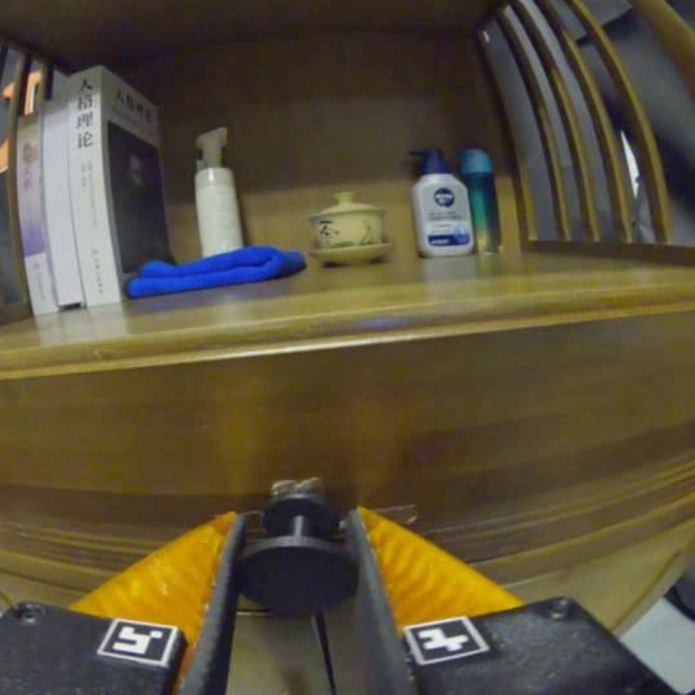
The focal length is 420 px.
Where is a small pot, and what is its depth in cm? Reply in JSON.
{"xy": [349, 223], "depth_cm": 37.1}
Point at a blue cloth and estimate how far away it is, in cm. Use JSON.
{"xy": [251, 264], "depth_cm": 32.5}
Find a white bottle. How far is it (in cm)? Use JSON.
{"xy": [216, 190], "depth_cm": 39.4}
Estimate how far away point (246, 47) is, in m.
0.379
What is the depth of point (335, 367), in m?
0.124
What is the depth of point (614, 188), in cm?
22.9
